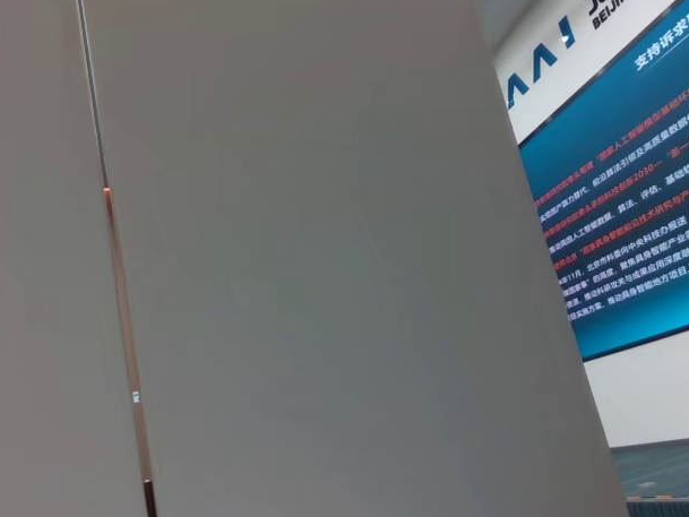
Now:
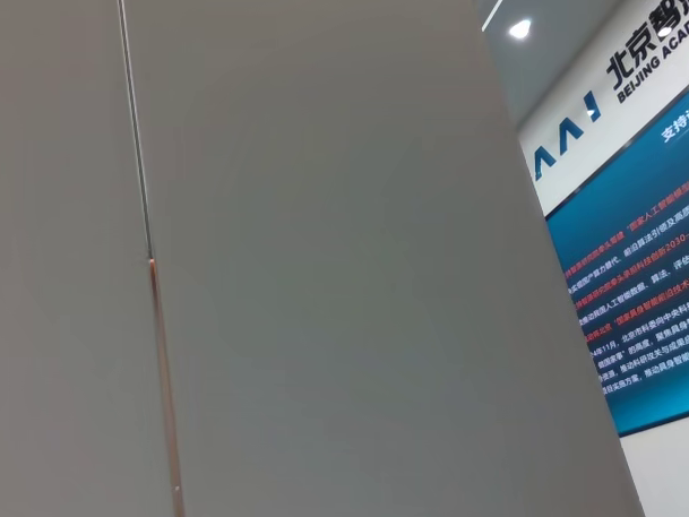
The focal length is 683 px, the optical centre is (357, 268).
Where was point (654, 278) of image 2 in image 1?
[621, 208]
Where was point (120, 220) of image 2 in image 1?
[68, 126]
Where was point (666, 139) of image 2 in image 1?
[639, 67]
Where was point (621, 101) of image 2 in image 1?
[596, 27]
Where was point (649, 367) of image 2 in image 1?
[613, 295]
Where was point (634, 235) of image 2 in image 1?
[603, 165]
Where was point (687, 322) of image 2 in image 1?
[651, 252]
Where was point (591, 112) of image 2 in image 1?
[565, 38]
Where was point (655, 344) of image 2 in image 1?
[619, 273]
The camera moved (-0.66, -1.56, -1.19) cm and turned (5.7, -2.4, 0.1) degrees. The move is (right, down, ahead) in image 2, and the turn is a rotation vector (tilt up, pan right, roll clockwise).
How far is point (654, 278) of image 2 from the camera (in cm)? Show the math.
Same point in image 1: (621, 208)
Lens distortion: small
Without the rotation = (621, 208) rotated by (-5.7, 2.4, -0.1) degrees = (653, 275)
Shift in y = 275 - 278 = -3 px, too small to triangulate
Depth ≈ 522.7 cm
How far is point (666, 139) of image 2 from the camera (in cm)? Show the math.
Same point in image 1: (639, 67)
Lens distortion: small
Without the rotation = (639, 67) rotated by (-5.7, 2.4, -0.1) degrees = (666, 136)
Shift in y = 136 - 139 = -3 px, too small to triangulate
Depth ≈ 503.6 cm
